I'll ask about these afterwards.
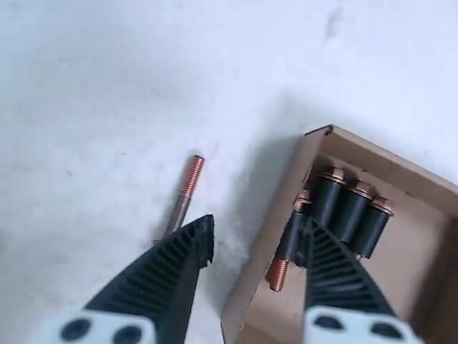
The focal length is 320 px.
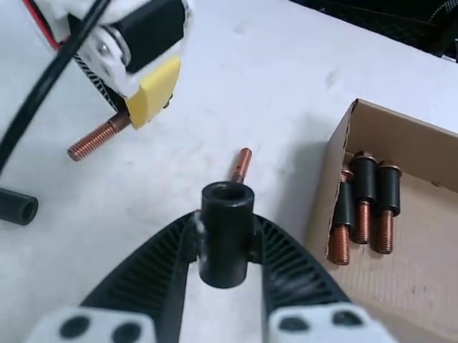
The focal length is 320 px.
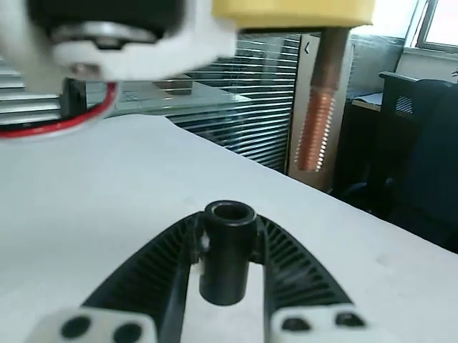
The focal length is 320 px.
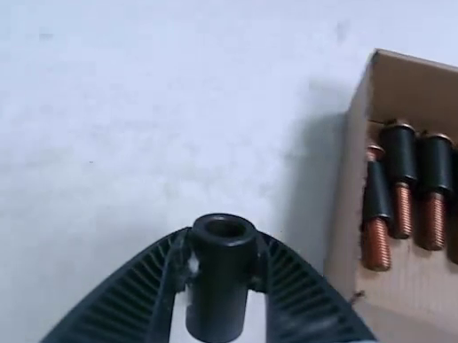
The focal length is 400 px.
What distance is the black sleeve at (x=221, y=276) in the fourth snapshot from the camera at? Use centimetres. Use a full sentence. The z-distance from the camera to the black sleeve at (x=221, y=276) in the fourth snapshot is 11.9 cm.
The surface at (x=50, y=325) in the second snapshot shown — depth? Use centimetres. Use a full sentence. The z-distance from the camera to the surface at (x=50, y=325) in the second snapshot shown is 7.2 cm.
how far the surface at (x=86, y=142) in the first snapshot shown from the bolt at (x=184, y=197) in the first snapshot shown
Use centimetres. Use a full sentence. The surface at (x=86, y=142) in the first snapshot shown and the bolt at (x=184, y=197) in the first snapshot shown are 7.6 cm apart.
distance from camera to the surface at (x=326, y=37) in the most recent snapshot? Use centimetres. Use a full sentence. The z-distance from the camera to the surface at (x=326, y=37) in the most recent snapshot is 30.6 cm.
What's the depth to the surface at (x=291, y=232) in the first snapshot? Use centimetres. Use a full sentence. Measured from the camera, the surface at (x=291, y=232) in the first snapshot is 21.8 cm away.
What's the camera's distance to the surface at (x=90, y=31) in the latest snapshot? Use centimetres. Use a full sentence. The z-distance from the camera to the surface at (x=90, y=31) in the latest snapshot is 29.0 cm.
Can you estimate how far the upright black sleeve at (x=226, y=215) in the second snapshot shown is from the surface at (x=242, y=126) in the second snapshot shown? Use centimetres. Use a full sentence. The real-world distance between the surface at (x=242, y=126) in the second snapshot shown and the upright black sleeve at (x=226, y=215) in the second snapshot shown is approximately 17.3 cm.
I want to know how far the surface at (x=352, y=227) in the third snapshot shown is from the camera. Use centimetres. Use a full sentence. The surface at (x=352, y=227) in the third snapshot shown appears at a camera distance of 42.5 cm.
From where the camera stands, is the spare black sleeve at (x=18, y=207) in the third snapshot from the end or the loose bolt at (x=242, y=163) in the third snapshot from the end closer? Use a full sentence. Measured from the camera, the closer of the spare black sleeve at (x=18, y=207) in the third snapshot from the end and the loose bolt at (x=242, y=163) in the third snapshot from the end is the spare black sleeve.
